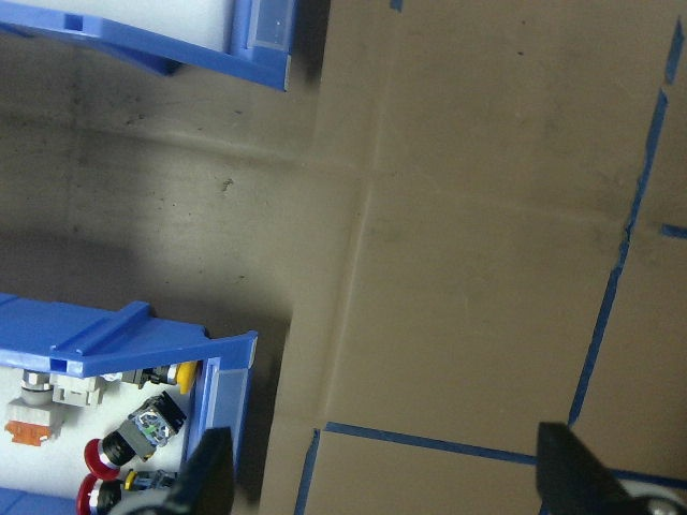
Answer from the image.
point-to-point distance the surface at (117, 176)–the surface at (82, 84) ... 3.1 inches.
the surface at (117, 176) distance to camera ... 16.7 inches.
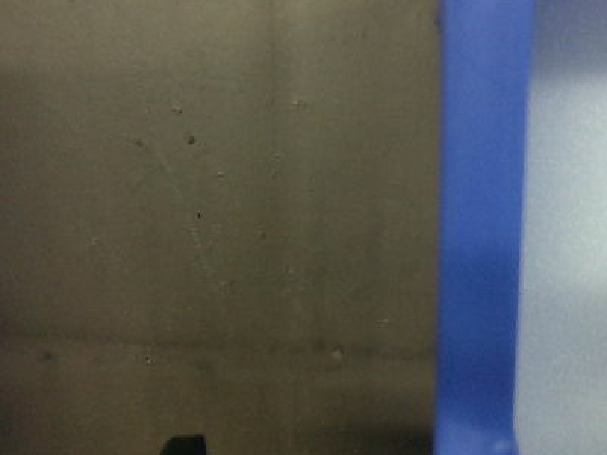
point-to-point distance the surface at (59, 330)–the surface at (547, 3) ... 8.0 inches.
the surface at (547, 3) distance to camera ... 8.2 inches.
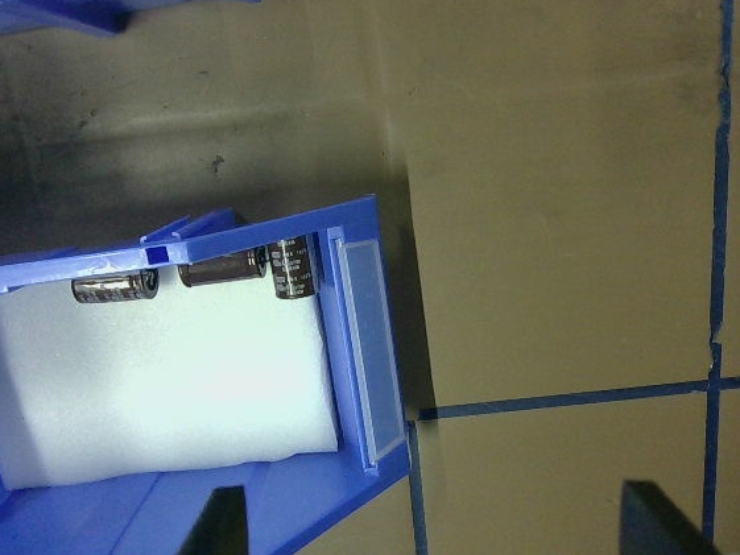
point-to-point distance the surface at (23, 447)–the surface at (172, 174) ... 9.1 inches.
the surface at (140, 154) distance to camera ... 16.9 inches.
